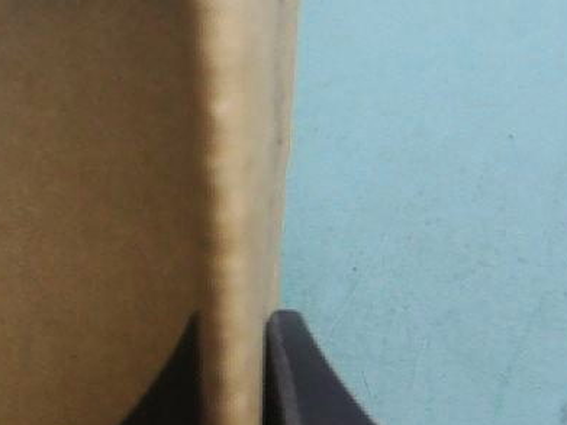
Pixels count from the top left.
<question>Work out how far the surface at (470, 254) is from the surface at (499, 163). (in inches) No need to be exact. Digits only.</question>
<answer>2</answer>
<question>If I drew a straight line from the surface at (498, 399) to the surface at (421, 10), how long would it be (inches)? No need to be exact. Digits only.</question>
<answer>9</answer>
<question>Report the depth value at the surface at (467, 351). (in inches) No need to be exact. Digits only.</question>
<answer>15</answer>
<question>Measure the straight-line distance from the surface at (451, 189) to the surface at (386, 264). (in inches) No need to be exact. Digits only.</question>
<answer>2</answer>
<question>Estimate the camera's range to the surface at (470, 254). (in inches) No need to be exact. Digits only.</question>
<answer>15</answer>
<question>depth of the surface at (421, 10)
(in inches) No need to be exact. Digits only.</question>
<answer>17</answer>
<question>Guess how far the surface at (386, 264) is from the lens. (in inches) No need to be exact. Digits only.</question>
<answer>15</answer>
